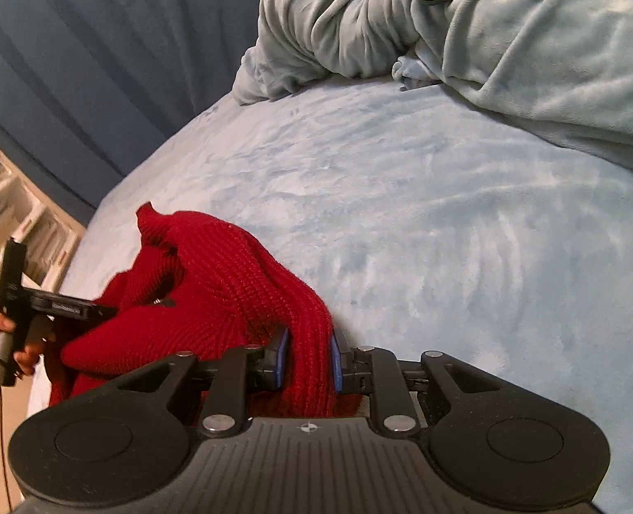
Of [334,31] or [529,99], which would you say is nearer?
[529,99]

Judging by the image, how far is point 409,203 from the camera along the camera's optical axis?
243 millimetres

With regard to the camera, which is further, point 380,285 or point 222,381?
point 380,285

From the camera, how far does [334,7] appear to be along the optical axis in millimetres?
358

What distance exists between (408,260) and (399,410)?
0.158m

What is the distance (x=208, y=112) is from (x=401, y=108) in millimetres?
931

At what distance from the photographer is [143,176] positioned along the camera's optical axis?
96.5cm

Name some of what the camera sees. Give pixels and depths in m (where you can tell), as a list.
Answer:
- crumpled grey-blue blanket [497,48]: 0.198 m
- dark blue curtain [87,69]: 0.802 m
- sweater [214,298]

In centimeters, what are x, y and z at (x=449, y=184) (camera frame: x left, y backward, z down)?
(-11.0, -23.4, -6.0)

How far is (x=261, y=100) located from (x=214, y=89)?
0.484m

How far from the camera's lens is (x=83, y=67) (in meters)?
0.786

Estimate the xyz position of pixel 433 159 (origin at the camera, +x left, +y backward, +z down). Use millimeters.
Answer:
(-109, -263, -92)

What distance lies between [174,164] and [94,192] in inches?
26.39

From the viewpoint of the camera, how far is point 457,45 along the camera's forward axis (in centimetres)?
23.4

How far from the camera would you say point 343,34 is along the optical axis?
1.280 ft

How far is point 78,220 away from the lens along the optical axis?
1140mm

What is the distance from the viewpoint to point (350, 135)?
368mm

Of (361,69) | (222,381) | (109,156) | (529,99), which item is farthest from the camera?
(109,156)
